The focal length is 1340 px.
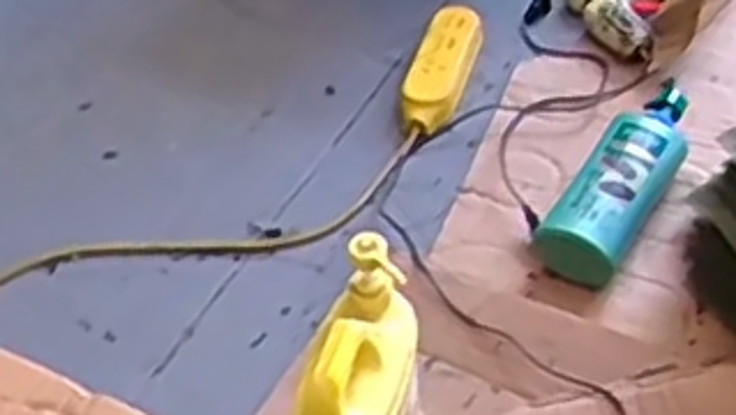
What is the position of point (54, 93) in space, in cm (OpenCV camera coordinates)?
(-33.5, -12.4, 148.7)

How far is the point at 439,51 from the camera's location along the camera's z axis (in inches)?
58.46

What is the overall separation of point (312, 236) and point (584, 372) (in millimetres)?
310

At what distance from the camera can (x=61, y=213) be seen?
1.444 meters

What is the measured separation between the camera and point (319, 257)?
1299mm

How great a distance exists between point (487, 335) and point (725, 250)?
230 mm

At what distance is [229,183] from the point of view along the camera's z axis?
1.419 metres

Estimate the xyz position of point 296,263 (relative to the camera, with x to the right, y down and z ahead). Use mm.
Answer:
(-67, 54, 1298)

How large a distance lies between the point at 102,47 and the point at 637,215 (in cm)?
62.8

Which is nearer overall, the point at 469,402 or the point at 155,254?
the point at 469,402

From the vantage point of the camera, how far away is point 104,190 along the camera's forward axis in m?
1.444

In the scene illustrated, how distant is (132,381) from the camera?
1.234 m

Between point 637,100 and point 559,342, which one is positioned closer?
point 559,342

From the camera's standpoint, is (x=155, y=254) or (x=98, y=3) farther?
(x=98, y=3)

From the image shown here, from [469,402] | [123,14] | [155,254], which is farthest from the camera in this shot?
[123,14]

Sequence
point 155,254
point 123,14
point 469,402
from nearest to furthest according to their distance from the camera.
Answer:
point 469,402 < point 155,254 < point 123,14

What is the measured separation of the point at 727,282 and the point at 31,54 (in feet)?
2.617

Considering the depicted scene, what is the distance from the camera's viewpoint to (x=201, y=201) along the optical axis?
142.0cm

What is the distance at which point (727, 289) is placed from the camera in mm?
1187

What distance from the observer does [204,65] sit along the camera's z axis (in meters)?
1.496

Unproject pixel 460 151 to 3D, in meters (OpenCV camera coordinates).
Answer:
(0.097, -0.059, 1.400)

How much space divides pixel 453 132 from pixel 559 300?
0.267 metres

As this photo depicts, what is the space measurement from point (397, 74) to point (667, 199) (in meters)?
0.358
